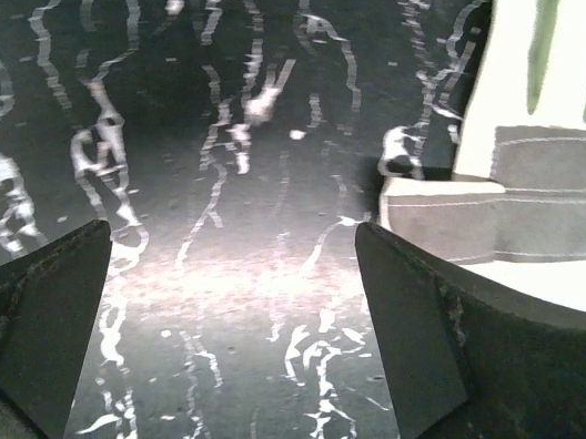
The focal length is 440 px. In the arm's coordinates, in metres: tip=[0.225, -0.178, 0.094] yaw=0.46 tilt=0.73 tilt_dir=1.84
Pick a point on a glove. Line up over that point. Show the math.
Glove: at (515, 214)
Where the gripper would land: (208, 186)
Error right in the picture ≈ 0.179 m
Error up in the picture ≈ -0.020 m
Picture right, in the arm's axes = (cos(yaw), sin(yaw)) = (cos(0.46), sin(0.46)) = (0.896, 0.444)
Picture up, in the arm's axes = (-sin(yaw), cos(yaw)) = (-0.444, 0.896)
Move = error right × picture right + error up × picture up = 0.179 × (0.896, 0.444) + (-0.020) × (-0.444, 0.896) = (0.169, 0.062) m
New position = tip + move = (0.225, -0.178) + (0.169, 0.062) = (0.394, -0.116) m
Length of the move = √(0.169² + 0.062²) = 0.180 m
Lined up before moving (within 0.02 m)? 0.180 ≥ 0.02, so no
